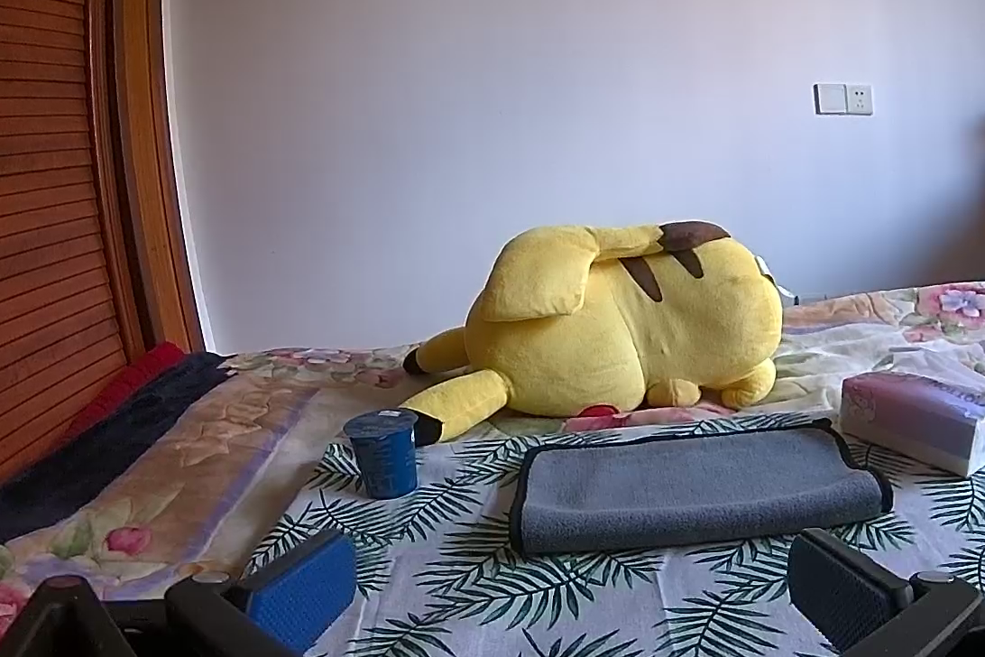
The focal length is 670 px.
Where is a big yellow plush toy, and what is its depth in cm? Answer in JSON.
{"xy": [622, 319], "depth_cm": 75.9}
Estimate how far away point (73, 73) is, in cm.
64.3
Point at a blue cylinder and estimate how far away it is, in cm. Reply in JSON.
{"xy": [382, 437], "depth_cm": 55.2}
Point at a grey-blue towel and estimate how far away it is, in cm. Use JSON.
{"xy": [677, 489], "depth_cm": 53.1}
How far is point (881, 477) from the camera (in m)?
0.462
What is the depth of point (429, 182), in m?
1.684
